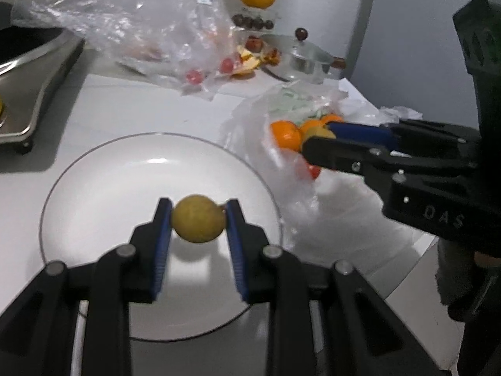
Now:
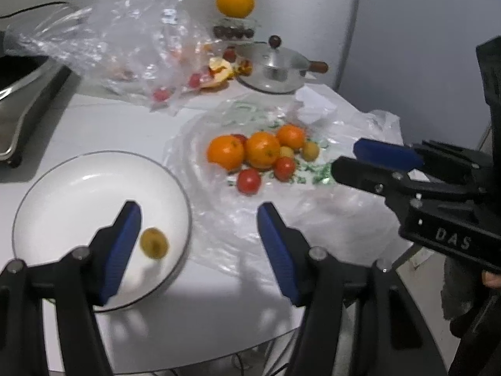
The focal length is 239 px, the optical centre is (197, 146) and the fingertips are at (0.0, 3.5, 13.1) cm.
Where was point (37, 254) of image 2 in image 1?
[71, 255]
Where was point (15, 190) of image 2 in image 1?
[25, 182]
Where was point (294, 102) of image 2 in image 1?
[338, 92]
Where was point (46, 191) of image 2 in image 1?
[83, 179]
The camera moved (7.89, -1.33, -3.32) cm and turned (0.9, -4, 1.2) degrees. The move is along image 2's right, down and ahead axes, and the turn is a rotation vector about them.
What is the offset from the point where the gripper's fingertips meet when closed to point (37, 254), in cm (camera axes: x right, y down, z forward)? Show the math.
In image 1: (71, 255)
Lens distortion: too large to triangulate
Depth ≈ 17.1 cm
Right of the camera ≈ -15.0 cm
Down from the camera ≈ 10.1 cm
Offset = (right, down, depth) - fingertips = (-15.0, 10.1, 17.1) - (0.0, 3.5, 13.1) = (-15.0, 6.6, 4.0) cm
Between the fingers? no
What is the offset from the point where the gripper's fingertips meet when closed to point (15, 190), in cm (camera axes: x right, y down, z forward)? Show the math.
In image 1: (25, 182)
Lens distortion: too large to triangulate
Depth ≈ 24.1 cm
Right of the camera ≈ -23.7 cm
Down from the camera ≈ 5.7 cm
Offset = (right, down, depth) - fingertips = (-23.7, 5.7, 24.1) - (0.0, 3.5, 13.1) = (-23.7, 2.2, 11.0) cm
Between the fingers? no
